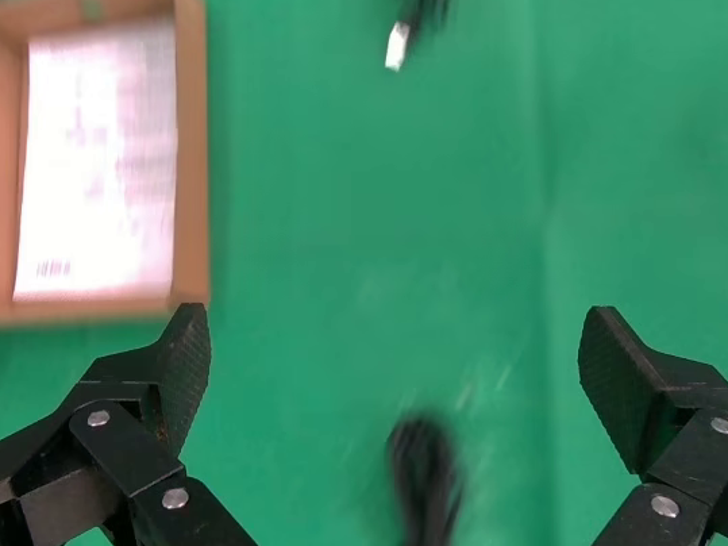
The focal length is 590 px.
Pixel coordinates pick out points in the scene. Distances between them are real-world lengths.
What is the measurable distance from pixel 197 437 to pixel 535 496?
22.4 centimetres

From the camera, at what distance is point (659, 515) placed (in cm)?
8.4

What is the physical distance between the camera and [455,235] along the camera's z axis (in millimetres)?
381

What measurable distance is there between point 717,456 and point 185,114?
38.1 centimetres

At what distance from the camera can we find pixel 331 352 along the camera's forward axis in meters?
0.39

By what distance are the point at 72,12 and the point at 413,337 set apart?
13.68 inches

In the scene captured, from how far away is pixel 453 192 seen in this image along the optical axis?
15.18 inches

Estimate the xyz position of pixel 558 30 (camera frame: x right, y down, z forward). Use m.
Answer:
(0.127, -0.158, 0.385)

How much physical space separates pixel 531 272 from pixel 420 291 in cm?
7.0

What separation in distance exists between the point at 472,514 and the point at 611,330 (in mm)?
254

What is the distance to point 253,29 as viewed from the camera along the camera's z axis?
43.4 cm

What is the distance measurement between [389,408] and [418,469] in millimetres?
41

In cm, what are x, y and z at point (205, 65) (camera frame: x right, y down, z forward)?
(-11.6, -15.2, 43.3)

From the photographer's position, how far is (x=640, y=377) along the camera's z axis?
0.13m

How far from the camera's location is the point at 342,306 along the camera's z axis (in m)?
0.39

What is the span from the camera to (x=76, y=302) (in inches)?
16.69

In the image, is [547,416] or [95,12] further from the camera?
[95,12]

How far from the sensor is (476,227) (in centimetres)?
37.9

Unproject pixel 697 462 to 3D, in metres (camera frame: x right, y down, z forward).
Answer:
(0.055, 0.031, 0.095)

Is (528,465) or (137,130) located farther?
(137,130)
